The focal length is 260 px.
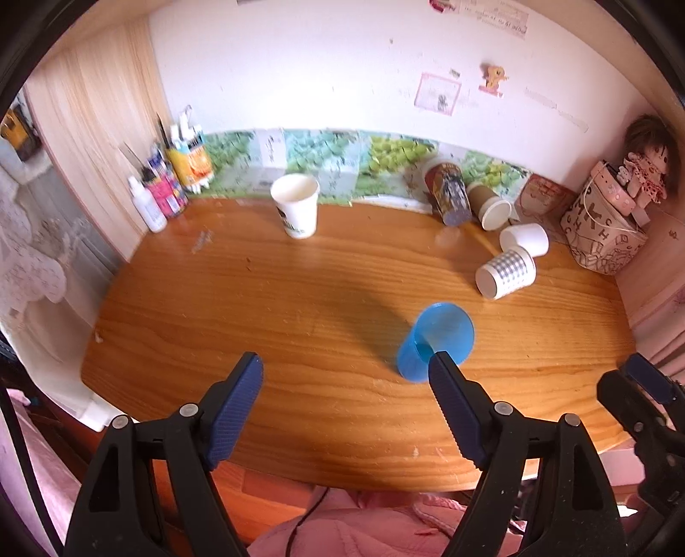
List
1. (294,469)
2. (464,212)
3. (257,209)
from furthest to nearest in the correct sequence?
(257,209) > (464,212) > (294,469)

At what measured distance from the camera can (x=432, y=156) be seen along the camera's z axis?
0.458m

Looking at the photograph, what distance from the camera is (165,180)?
0.395 meters

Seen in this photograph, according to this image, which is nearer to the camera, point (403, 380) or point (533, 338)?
point (403, 380)

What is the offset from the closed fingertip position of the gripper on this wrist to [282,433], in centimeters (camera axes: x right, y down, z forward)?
(-7.3, 14.1, 14.3)

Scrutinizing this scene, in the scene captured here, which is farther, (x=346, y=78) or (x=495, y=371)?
(x=346, y=78)

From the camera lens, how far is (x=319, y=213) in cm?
45.9

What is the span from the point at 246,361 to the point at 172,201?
1.635 feet

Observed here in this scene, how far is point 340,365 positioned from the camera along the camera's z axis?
321mm

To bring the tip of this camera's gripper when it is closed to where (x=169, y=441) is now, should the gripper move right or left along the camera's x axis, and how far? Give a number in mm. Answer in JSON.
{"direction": "left", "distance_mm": 51}

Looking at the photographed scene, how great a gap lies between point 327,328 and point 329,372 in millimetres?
60

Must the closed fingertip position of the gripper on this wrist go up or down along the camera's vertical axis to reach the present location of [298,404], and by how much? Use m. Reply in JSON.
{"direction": "down", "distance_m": 0.108}

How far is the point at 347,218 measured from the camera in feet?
1.483

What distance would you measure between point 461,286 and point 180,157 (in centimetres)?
56.8

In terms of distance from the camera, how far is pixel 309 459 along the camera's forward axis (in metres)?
0.259

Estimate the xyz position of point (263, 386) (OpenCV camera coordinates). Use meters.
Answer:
(-0.101, 0.126, 0.303)

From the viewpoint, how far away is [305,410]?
0.290 meters

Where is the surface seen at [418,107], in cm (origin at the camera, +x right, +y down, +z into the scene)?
(13.4, -31.8, 37.8)

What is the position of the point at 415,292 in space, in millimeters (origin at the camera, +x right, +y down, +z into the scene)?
(106, 10, 377)

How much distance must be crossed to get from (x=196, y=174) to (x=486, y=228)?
59.3 cm

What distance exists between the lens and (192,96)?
1.224 ft

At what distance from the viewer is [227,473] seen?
2.618 ft

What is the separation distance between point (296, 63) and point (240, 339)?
0.462 m

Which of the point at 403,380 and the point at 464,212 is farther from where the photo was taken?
the point at 464,212

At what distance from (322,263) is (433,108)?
34.5cm

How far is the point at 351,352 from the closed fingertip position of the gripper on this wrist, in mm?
206

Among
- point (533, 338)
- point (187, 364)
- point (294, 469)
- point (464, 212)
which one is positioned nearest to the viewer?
point (294, 469)
